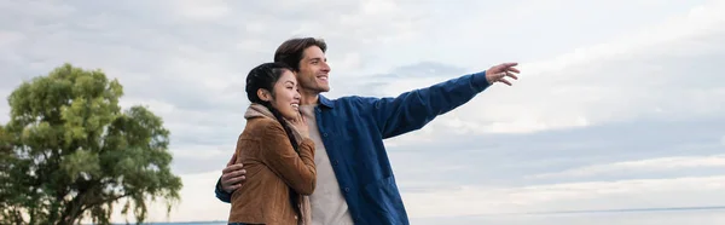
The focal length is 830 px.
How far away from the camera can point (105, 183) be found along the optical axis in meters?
28.7

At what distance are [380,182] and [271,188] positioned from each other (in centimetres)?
72

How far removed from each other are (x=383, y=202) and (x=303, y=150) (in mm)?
669

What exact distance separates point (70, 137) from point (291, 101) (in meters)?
25.7

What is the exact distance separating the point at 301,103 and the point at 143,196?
25.7 metres

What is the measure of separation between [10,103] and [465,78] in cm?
2753

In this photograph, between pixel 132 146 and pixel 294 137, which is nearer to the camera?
pixel 294 137

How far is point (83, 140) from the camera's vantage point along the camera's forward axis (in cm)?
2809

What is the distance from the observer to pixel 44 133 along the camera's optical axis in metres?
27.1

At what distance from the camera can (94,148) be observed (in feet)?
93.4

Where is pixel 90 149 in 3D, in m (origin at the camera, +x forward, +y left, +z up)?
(27.81, 9.17, -1.24)

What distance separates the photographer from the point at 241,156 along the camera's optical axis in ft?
11.0

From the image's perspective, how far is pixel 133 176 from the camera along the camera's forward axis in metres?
27.9

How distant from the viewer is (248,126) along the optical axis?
11.0ft

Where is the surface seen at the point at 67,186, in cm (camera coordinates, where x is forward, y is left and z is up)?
(2816, 1007, -253)

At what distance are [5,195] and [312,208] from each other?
2631 centimetres

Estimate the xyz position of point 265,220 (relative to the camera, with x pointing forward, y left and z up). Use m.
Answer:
(3.19, 0.38, -0.42)

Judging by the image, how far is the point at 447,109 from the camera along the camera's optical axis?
3932 millimetres

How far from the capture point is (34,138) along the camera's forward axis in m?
27.3

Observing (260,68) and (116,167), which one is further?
(116,167)

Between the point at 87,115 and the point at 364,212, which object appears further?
the point at 87,115
